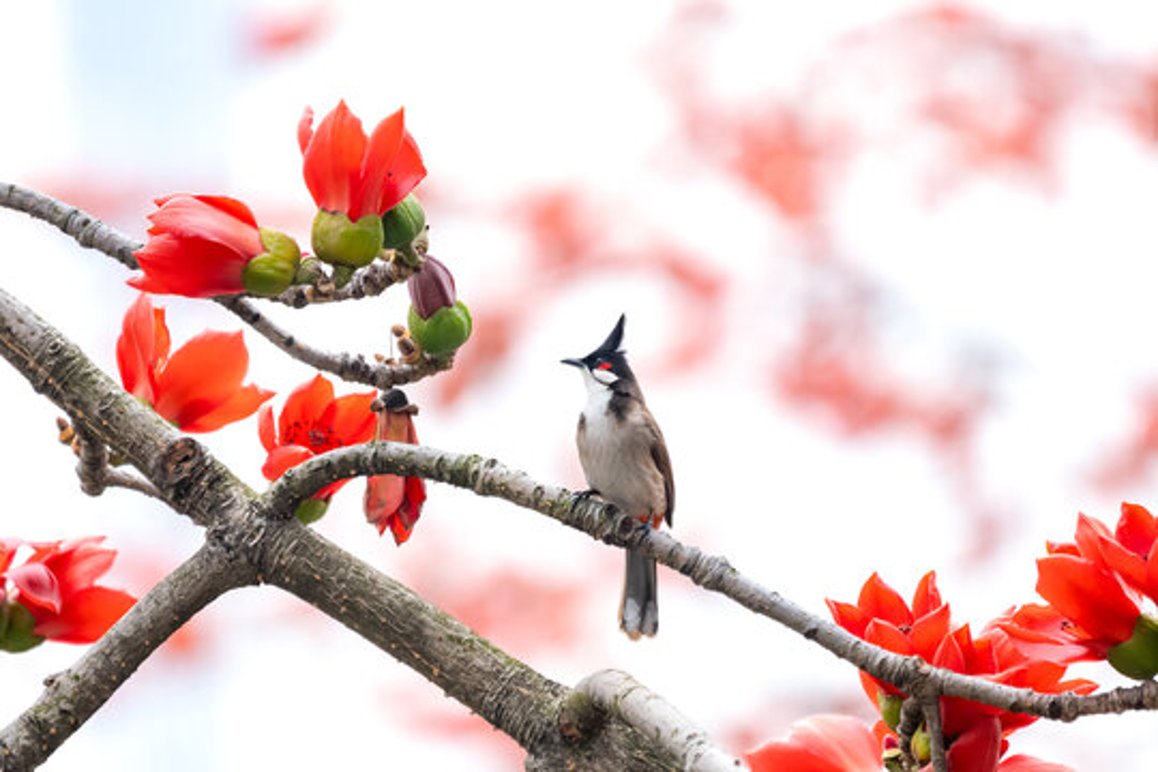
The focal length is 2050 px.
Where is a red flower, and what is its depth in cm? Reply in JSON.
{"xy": [185, 372], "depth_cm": 120.9}
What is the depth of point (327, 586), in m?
1.092
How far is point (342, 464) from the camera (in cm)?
104.4
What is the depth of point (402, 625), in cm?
107.4
